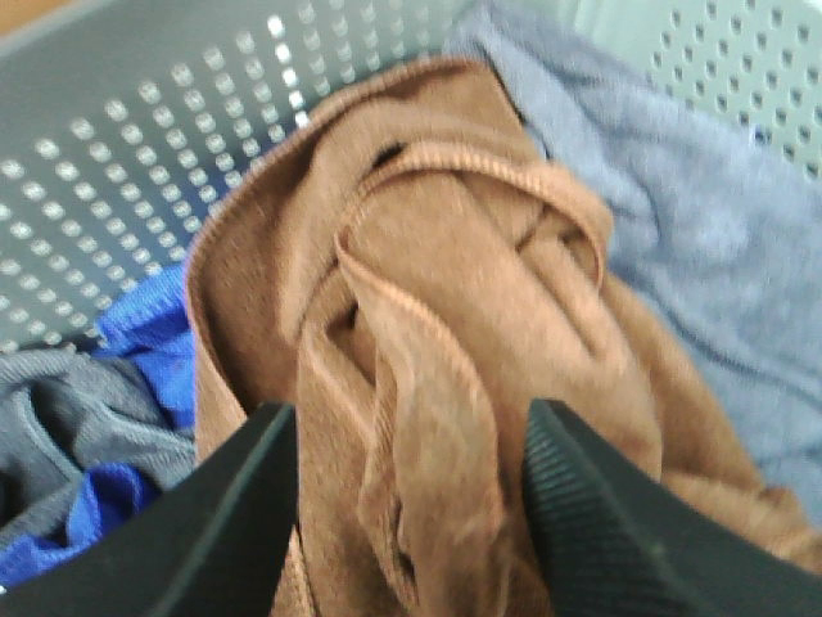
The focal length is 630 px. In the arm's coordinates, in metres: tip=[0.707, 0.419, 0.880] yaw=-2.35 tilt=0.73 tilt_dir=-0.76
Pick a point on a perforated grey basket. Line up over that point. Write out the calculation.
Perforated grey basket: pixel (141, 106)
Where the gripper would land: (407, 463)
Gap right in the picture ≈ -0.076 m
Gap up in the picture ≈ 0.097 m
Picture right, in the arm's axes = (cos(yaw), sin(yaw)) = (cos(-2.35), sin(-2.35)) = (-0.703, -0.711)
Picture up, in the arm's axes = (-sin(yaw), cos(yaw)) = (0.711, -0.703)
Move = gap right × picture right + gap up × picture up = -0.076 × (-0.703, -0.711) + 0.097 × (0.711, -0.703) = (0.122, -0.014) m
New position = tip + move = (0.707, 0.419) + (0.122, -0.014) = (0.829, 0.405) m
Distance to move = √(0.122² + (-0.014)²) = 0.123 m
Already lined up (within 0.02 m)? 0.123 ≥ 0.02, so no
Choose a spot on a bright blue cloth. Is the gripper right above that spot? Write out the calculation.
Bright blue cloth: pixel (112, 494)
Where the gripper would land: (407, 463)
Gap right in the picture ≈ -0.091 m
Gap up in the picture ≈ -0.006 m
Picture right, in the arm's axes = (cos(yaw), sin(yaw)) = (cos(-2.35), sin(-2.35)) = (-0.703, -0.711)
Picture up, in the arm's axes = (-sin(yaw), cos(yaw)) = (0.711, -0.703)
Move = gap right × picture right + gap up × picture up = -0.091 × (-0.703, -0.711) + (-0.006) × (0.711, -0.703) = (0.060, 0.069) m
New position = tip + move = (0.707, 0.419) + (0.060, 0.069) = (0.767, 0.488) m
Distance to move = √(0.060² + 0.069²) = 0.091 m
Lined up (within 0.02 m)? 0.091 ≥ 0.02, so no
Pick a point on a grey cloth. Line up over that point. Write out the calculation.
Grey cloth: pixel (717, 241)
Where the gripper would land: (407, 463)
Gap right in the picture ≈ 0.116 m
Gap up in the picture ≈ 0.086 m
Picture right, in the arm's axes = (cos(yaw), sin(yaw)) = (cos(-2.35), sin(-2.35)) = (-0.703, -0.711)
Picture up, in the arm's axes = (-sin(yaw), cos(yaw)) = (0.711, -0.703)
Move = gap right × picture right + gap up × picture up = 0.116 × (-0.703, -0.711) + 0.086 × (0.711, -0.703) = (-0.020, -0.143) m
New position = tip + move = (0.707, 0.419) + (-0.020, -0.143) = (0.687, 0.276) m
Distance to move = √((-0.020)² + (-0.143)²) = 0.144 m
Already lined up (within 0.02 m)? 0.144 ≥ 0.02, so no
